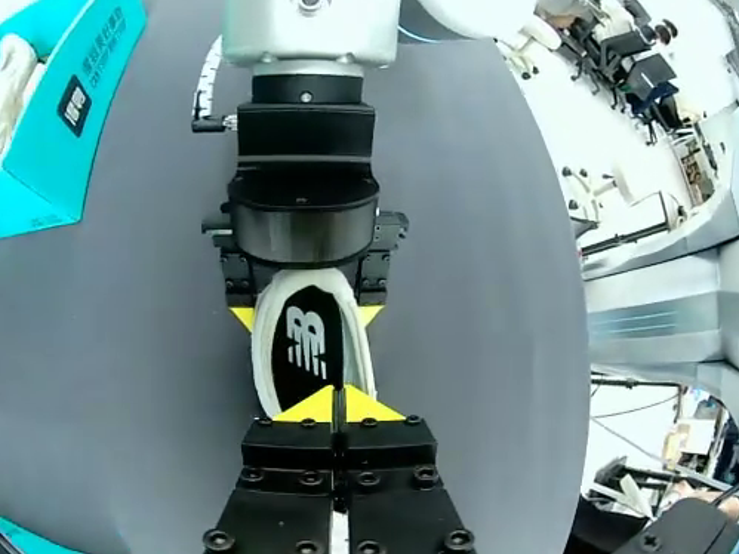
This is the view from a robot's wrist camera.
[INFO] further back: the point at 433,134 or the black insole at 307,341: the point at 433,134
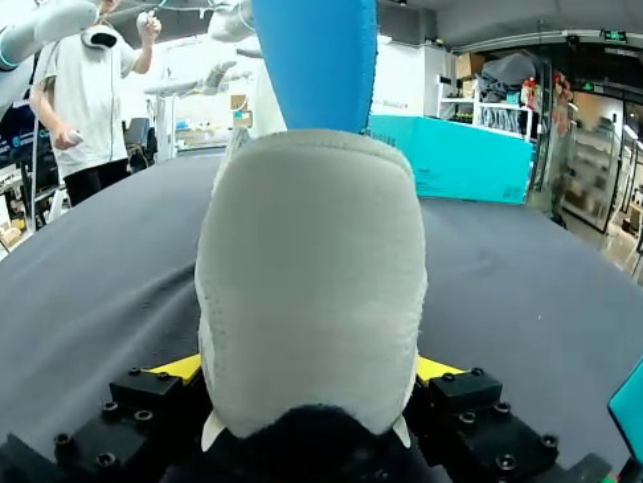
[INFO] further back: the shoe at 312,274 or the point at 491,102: the point at 491,102
